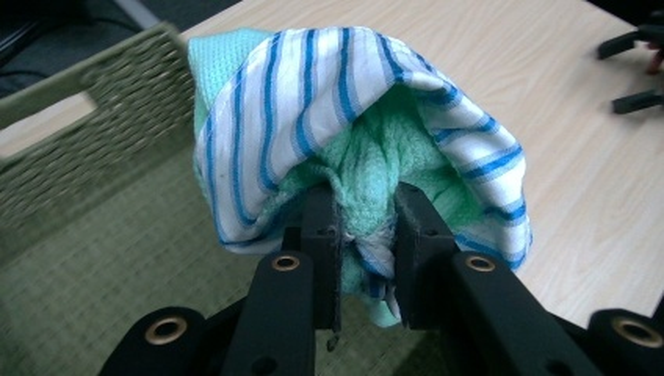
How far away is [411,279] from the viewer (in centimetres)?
8.0

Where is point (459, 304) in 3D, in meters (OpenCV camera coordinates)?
(0.025, 0.023, 0.066)

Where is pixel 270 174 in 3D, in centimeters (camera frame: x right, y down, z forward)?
(-1.7, -0.4, 9.4)

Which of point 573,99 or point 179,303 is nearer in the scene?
point 179,303

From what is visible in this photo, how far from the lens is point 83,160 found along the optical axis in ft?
1.067

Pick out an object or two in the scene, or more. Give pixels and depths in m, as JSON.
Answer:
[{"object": "blue-striped white towel", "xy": [324, 85], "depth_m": 0.090}]

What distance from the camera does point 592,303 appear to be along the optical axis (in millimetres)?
321

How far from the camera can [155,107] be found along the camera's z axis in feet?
1.116

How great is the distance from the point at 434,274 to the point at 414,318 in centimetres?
1.2

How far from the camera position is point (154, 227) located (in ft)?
1.070

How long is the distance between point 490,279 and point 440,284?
0.047 feet

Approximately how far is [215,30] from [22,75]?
127.6 centimetres

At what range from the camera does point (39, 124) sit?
37.7 cm

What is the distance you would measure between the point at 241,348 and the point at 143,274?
0.306 m

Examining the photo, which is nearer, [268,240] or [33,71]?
[268,240]

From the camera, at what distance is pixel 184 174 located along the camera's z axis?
1.156 ft

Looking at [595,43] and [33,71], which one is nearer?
[595,43]

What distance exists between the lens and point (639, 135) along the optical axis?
41.2 centimetres
